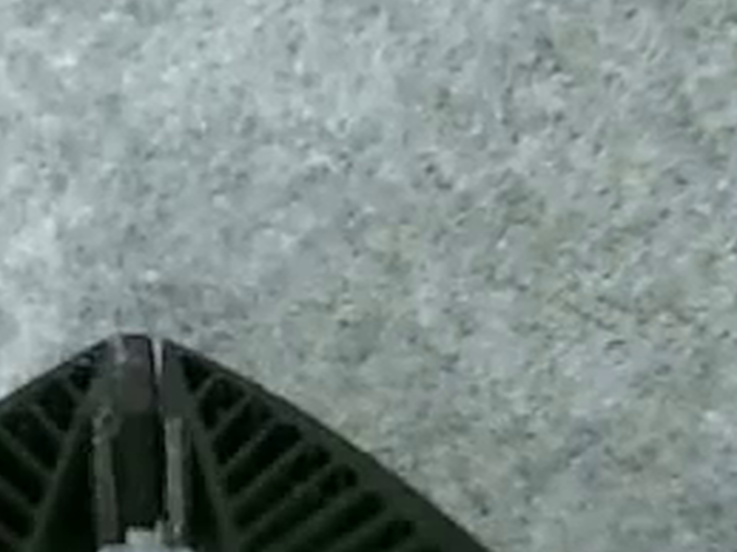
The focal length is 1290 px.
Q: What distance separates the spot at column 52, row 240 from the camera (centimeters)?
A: around 12.2 cm
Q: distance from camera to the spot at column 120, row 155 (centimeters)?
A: around 12.2 cm
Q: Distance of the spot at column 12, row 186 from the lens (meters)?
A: around 0.120 m
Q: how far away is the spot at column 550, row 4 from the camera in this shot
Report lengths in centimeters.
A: around 13.0 cm
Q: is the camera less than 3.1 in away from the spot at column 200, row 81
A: no
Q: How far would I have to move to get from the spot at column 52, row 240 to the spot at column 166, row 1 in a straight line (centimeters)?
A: around 2.5 cm
